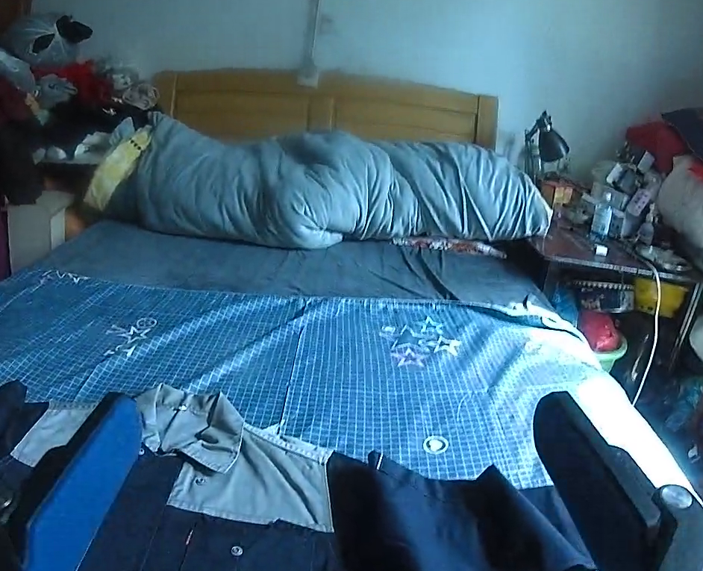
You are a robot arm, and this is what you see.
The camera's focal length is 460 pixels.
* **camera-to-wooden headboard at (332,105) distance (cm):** 179
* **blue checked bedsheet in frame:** yes
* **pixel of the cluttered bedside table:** (610,238)
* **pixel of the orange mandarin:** no orange mandarin visible
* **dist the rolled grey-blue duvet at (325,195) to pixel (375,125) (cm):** 65
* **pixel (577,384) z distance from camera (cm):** 75
